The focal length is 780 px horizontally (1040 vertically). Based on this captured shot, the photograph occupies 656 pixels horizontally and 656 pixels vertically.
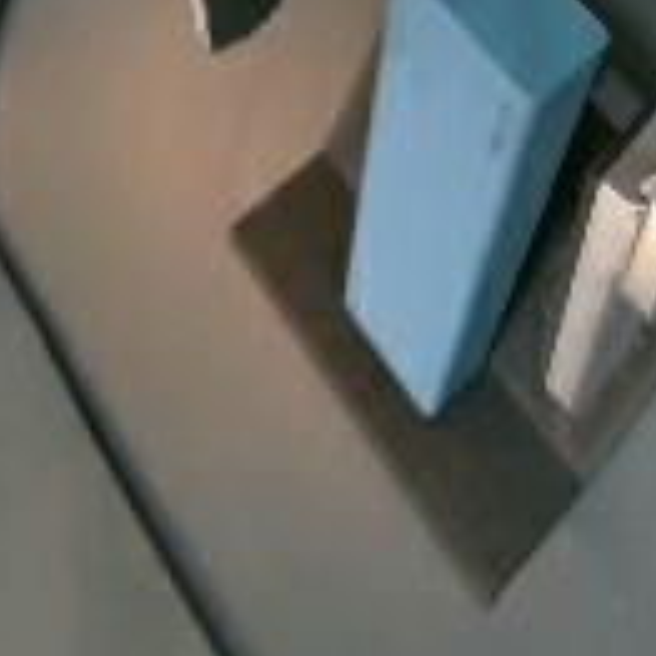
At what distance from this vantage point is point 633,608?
228 millimetres

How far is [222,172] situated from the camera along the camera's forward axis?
304 millimetres

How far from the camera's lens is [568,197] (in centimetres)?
22.1

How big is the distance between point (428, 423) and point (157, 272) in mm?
145

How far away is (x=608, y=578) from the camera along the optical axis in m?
0.23

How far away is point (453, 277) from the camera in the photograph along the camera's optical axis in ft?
0.62

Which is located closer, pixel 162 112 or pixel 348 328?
pixel 348 328

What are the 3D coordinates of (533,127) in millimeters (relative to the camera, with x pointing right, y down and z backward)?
(40, -29, -151)

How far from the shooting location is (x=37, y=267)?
0.37m

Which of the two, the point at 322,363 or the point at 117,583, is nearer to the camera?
the point at 322,363

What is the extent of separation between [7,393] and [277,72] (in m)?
0.17

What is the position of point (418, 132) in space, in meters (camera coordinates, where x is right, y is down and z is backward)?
(0.021, -0.034, -0.178)

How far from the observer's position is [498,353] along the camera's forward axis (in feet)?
0.78

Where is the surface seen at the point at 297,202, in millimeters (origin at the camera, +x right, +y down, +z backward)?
(-10, -31, -261)

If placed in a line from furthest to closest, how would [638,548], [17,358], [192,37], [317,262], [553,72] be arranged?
[17,358] → [192,37] → [317,262] → [638,548] → [553,72]

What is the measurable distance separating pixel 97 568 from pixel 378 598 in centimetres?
12.4

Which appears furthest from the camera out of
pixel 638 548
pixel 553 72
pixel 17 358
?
pixel 17 358

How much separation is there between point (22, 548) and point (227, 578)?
0.290 feet

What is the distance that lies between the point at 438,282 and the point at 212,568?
0.558 feet

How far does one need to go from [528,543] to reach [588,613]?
3.4 centimetres

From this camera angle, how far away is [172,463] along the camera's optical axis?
13.12 inches

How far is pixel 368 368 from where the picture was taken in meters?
0.24

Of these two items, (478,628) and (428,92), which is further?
(478,628)
